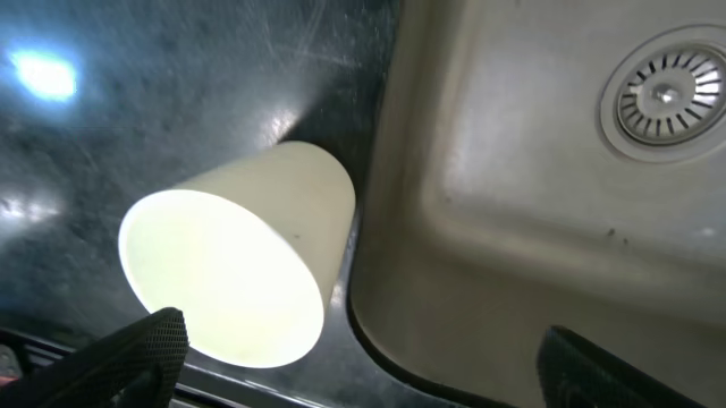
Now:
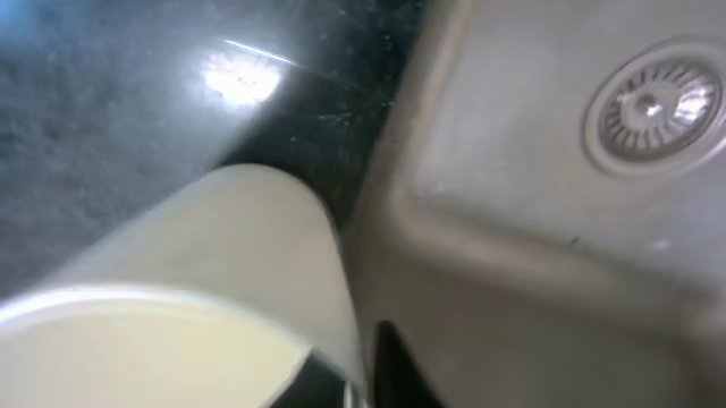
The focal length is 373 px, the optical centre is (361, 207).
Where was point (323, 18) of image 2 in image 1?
[335, 22]
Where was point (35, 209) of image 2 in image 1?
[151, 187]
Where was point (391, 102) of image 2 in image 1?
[387, 75]
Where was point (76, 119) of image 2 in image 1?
[182, 114]
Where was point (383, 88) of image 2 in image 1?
[381, 66]
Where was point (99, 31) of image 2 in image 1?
[199, 51]
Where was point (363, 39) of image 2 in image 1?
[363, 33]
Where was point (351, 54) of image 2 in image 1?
[356, 45]
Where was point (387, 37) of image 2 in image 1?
[378, 30]
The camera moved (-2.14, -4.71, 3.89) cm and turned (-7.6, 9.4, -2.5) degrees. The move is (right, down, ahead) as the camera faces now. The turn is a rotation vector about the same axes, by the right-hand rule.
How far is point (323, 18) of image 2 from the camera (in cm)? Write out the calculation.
Same point in image 1: (335, 22)
Lens distortion: small
Without the rotation = (335, 22) rotated by (7.6, -9.4, 2.5) degrees = (278, -53)
Disparity in y = -53 - 18 = -71 px
Pixels from centre = -53 - 207 = -260 px
Depth = (focal length · move down - pixels from centre · move ahead) / disparity = (373 · (-4.71) - (-260) · 3.89) / (-71) = (-1756.83 - (-1011.4)) / (-71) = -745.43 / (-71) = 10.5 cm
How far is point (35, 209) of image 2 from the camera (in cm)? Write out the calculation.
Same point in image 1: (151, 187)
Lens distortion: small
Without the rotation = (151, 187) rotated by (7.6, -9.4, 2.5) degrees = (58, 119)
Disparity in y = 119 - 209 = -90 px
Pixels from centre = 119 - 207 = -88 px
Depth = (focal length · move down - pixels from centre · move ahead) / disparity = (373 · (-4.71) - (-88) · 3.89) / (-90) = (-1756.83 - (-342.32)) / (-90) = -1414.51 / (-90) = 15.7 cm
